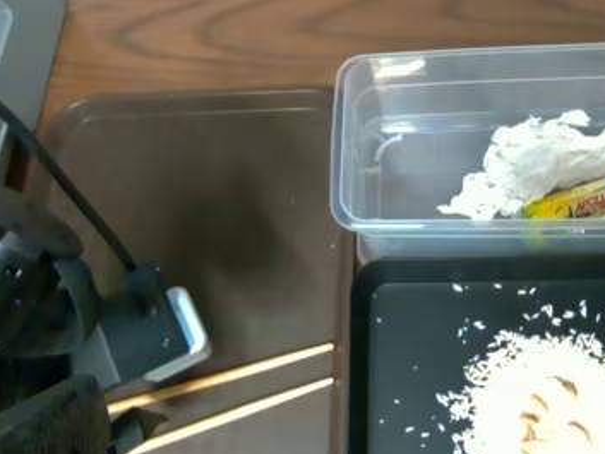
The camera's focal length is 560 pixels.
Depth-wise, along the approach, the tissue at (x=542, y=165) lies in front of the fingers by 0.346 meters.
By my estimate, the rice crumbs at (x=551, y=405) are 0.396 meters from the camera.
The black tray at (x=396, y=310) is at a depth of 0.435 meters.
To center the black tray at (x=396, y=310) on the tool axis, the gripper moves 0.016 meters right and 0.172 meters down.
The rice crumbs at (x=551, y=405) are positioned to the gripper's right.
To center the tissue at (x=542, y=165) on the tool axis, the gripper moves 0.130 meters right and 0.070 meters down.
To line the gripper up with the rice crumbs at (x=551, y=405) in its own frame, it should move 0.125 meters right and 0.213 meters down.
